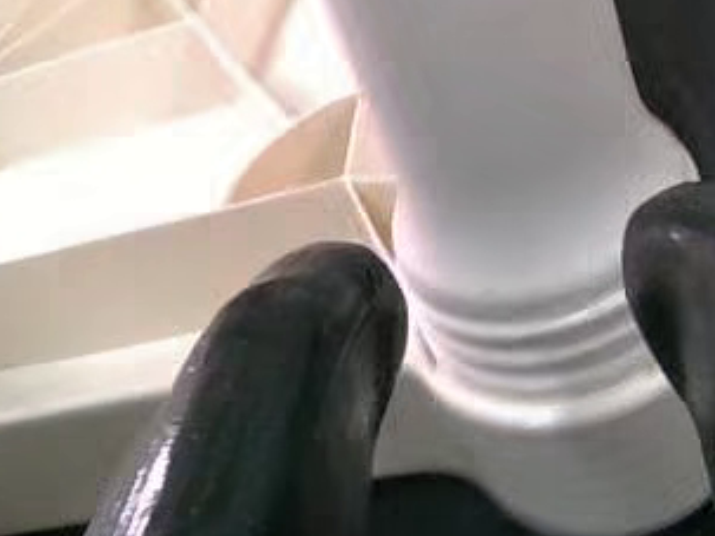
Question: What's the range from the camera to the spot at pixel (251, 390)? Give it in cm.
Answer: 7.0

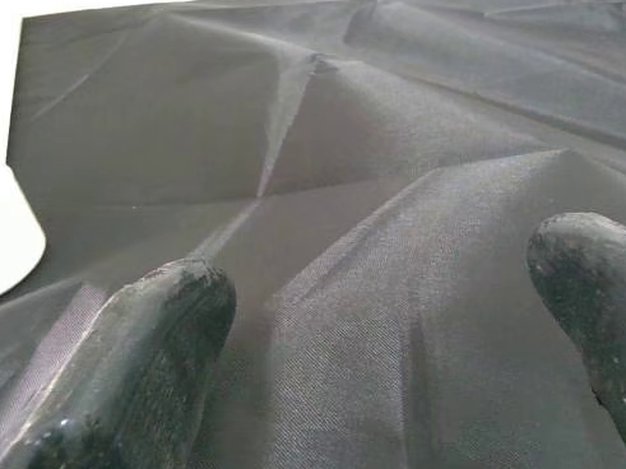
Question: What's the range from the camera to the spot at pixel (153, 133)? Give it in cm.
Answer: 21.9

